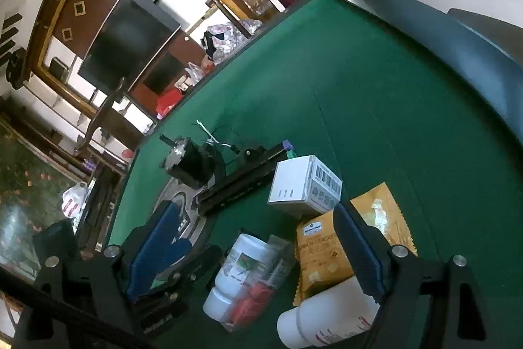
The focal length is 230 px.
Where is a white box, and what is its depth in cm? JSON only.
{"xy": [305, 187], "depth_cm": 14.1}
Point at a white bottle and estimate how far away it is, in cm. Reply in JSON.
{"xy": [338, 313], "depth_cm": 9.1}
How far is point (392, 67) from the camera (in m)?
0.20
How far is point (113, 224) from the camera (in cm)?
57.8
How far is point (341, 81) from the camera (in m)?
0.25
